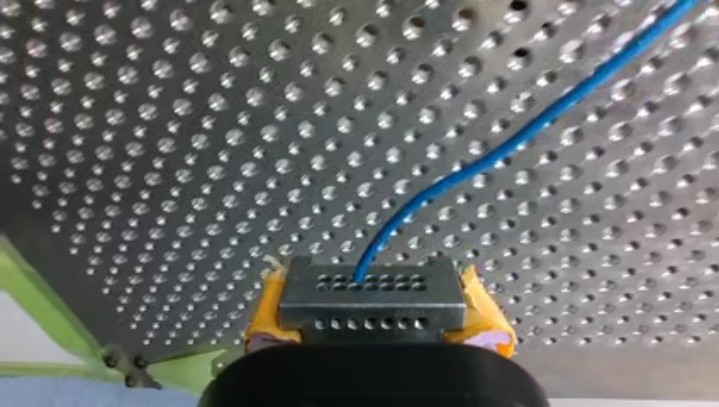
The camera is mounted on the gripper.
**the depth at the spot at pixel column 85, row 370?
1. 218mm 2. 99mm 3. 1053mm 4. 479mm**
4. 479mm

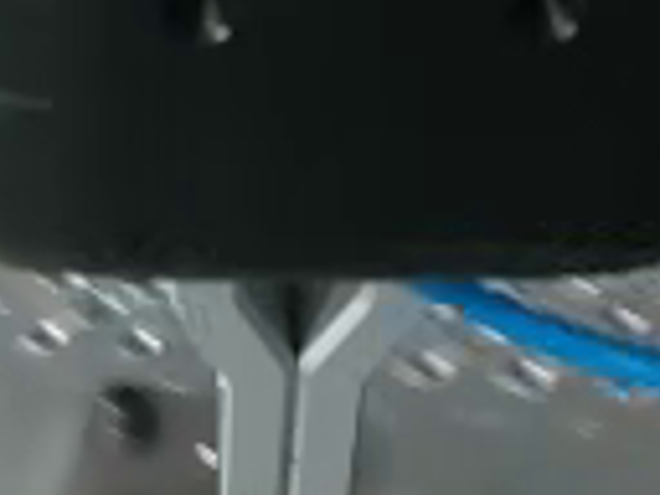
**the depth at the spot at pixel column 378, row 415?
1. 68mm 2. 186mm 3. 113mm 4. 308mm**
4. 308mm

